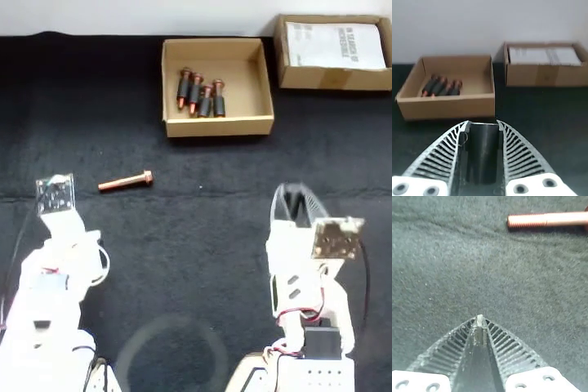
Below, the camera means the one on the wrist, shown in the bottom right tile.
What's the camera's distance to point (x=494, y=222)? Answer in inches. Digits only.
6.0
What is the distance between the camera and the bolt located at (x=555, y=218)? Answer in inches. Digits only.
6.0
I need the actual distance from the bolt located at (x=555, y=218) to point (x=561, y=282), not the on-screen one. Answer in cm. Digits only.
5.4
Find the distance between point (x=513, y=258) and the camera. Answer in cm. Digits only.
15.4
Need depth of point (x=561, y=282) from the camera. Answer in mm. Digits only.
155
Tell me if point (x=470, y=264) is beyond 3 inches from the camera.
Yes
